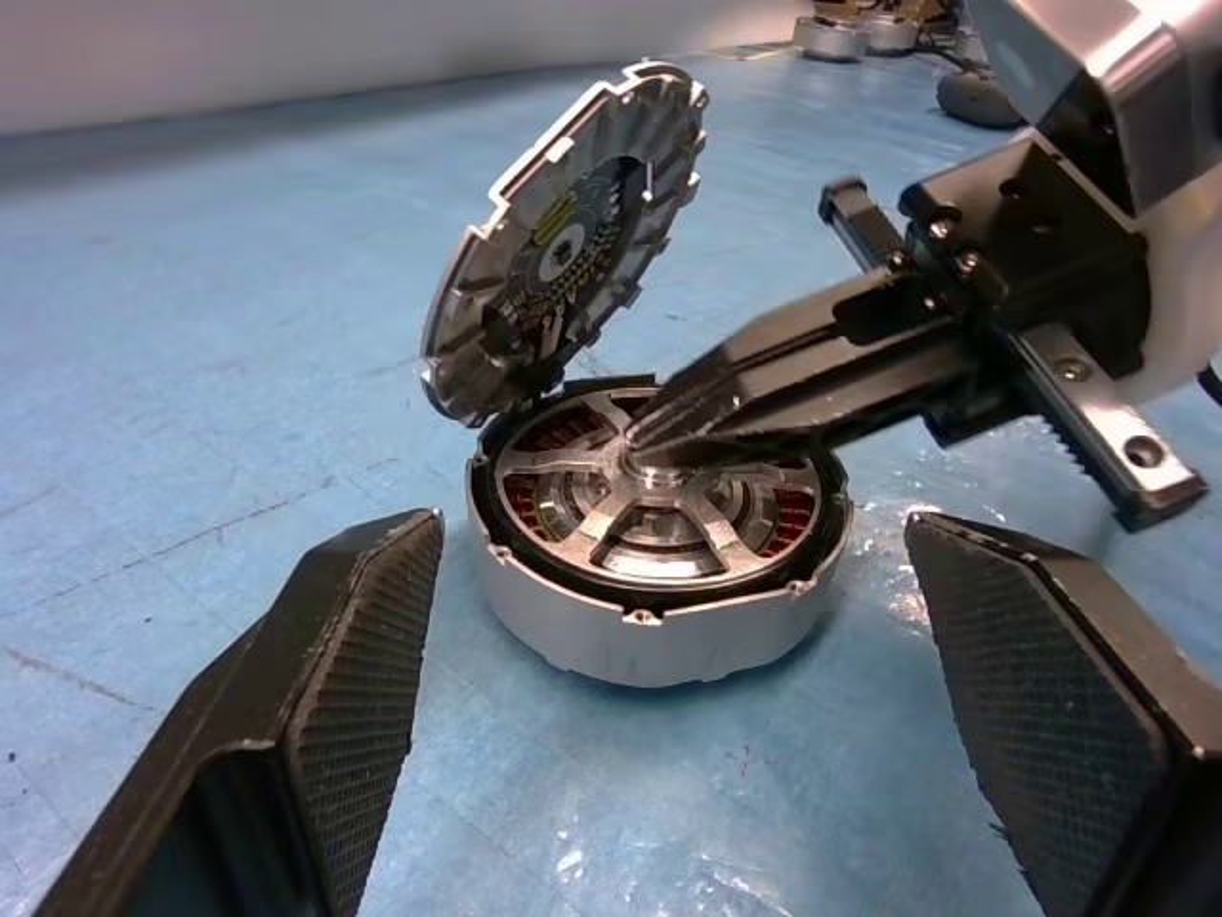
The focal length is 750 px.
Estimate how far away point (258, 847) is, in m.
0.063
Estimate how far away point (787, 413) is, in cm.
16.8
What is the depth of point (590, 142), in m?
0.138
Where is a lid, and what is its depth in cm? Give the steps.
Location: (587, 205)
Edge pixels: (457, 419), (670, 65)
Size in the image = sqrt((670 - 457)**2 + (419 - 65)**2) = 413 px
Physical size ~ 8.6 cm
Distance from the camera = focal length * physical size / size in the image = 750 * 8.6 / 413 = 15.6 cm
